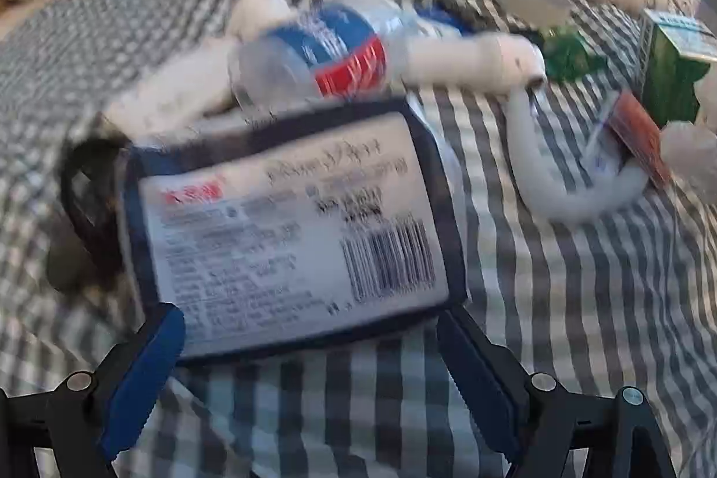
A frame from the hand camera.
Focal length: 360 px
What's the distance to the white hose at pixel (549, 196) from the camera position, in millimeters? Reply in plain English.
It's roughly 155 mm from the lens.
Can I get the width of the blue-edged tissue pack at pixel (289, 221), in millimeters? Reply in plain English.
Roughly 81 mm.
Please give distance of the white hose at pixel (549, 196) from the blue-edged tissue pack at pixel (289, 221). Give it in millimeters. Reply in plain English.
Roughly 135 mm.
